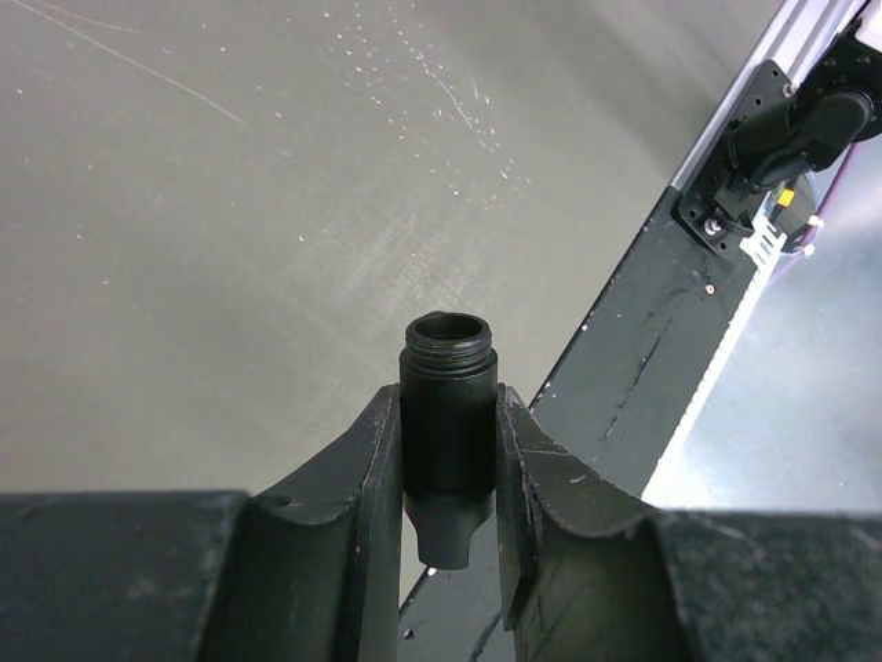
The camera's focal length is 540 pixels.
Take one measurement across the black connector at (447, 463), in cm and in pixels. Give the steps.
True span ≈ 6.7 cm
Opposite edges: (447, 312), (447, 568)
Apparent span = 568 − 312 = 256 px
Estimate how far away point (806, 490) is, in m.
0.48
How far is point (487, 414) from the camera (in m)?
0.13
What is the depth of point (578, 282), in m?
0.41
